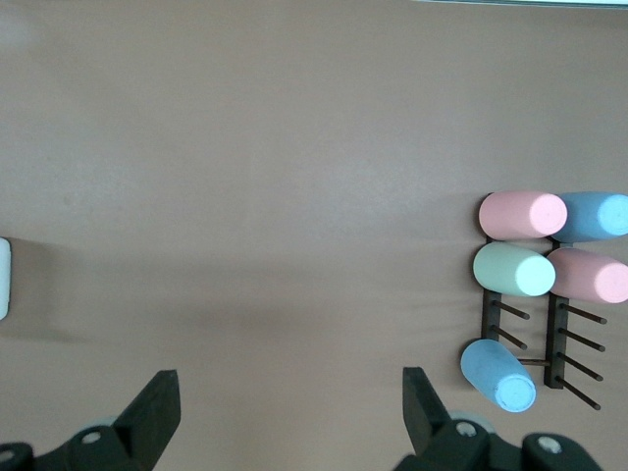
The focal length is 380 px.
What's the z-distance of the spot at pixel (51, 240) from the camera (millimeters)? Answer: ~624 millimeters
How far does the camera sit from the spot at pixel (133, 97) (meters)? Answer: ~0.610 meters
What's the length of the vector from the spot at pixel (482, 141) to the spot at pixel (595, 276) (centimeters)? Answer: ~25.0 centimeters
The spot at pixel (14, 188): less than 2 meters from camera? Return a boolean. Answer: true
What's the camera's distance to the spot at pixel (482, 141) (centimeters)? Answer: ~59.8 centimeters
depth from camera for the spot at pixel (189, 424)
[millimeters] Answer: ~633 millimeters
